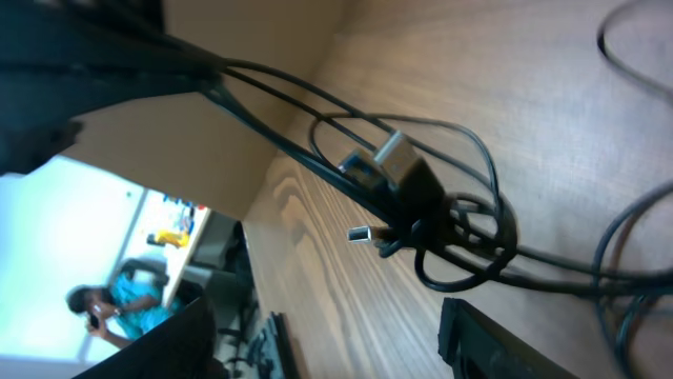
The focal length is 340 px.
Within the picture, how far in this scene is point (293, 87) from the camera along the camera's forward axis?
78.6cm

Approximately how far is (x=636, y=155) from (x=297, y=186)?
0.516 m

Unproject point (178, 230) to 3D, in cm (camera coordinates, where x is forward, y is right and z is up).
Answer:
(203.3, -92.6, -24.8)

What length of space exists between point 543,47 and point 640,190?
154 millimetres

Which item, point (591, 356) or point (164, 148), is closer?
point (591, 356)

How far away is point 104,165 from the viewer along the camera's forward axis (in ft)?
2.370

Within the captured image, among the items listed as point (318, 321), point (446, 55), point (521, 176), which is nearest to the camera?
point (521, 176)

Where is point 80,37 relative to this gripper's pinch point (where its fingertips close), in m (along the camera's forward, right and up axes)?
(0.022, -0.087, 0.087)

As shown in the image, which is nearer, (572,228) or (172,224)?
(572,228)

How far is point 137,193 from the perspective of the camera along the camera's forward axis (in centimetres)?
227.0

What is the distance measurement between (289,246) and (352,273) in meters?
0.206

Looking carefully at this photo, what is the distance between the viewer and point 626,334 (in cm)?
18.8

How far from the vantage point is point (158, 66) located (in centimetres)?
13.1

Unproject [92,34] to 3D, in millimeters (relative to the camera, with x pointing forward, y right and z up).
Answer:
(118, -84, 54)

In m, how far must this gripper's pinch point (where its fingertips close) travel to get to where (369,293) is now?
0.300

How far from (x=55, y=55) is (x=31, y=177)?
2605mm

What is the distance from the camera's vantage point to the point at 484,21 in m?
0.370

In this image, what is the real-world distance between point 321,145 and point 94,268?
2.438 meters

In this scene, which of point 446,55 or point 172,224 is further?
point 172,224

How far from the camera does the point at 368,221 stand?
42.6 centimetres

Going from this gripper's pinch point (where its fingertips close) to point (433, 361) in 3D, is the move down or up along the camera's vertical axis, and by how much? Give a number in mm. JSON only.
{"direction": "down", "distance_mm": 110}

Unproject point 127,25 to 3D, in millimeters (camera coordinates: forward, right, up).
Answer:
(143, -87, 69)

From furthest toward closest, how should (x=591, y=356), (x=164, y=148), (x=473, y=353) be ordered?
(x=164, y=148) > (x=591, y=356) > (x=473, y=353)

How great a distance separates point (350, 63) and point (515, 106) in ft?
1.296

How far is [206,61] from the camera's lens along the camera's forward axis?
0.138 meters

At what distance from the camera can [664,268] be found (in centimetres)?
18.4

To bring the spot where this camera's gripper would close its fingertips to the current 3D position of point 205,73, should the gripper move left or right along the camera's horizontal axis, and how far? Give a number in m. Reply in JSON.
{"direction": "left", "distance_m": 0.052}
